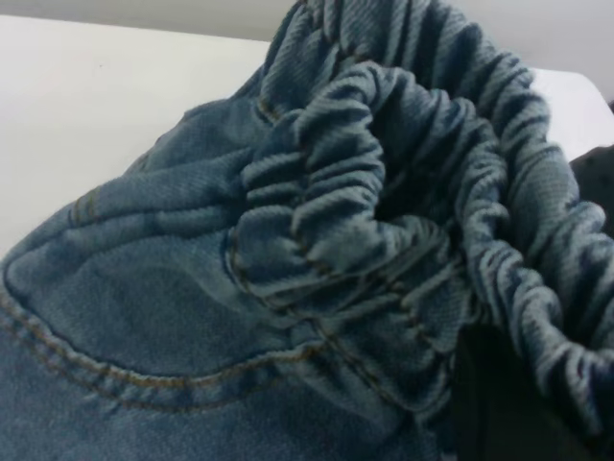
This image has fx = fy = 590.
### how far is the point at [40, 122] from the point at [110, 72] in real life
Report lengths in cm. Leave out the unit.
6.4

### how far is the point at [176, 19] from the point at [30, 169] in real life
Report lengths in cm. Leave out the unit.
19.2

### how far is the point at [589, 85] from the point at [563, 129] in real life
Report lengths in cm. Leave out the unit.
12.6

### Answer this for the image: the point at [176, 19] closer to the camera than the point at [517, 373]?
No.

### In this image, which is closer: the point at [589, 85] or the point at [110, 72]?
point at [110, 72]

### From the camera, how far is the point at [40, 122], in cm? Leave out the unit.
34.7

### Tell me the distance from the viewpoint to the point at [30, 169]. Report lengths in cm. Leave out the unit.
32.9

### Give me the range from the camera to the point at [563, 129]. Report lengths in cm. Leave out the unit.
64.6

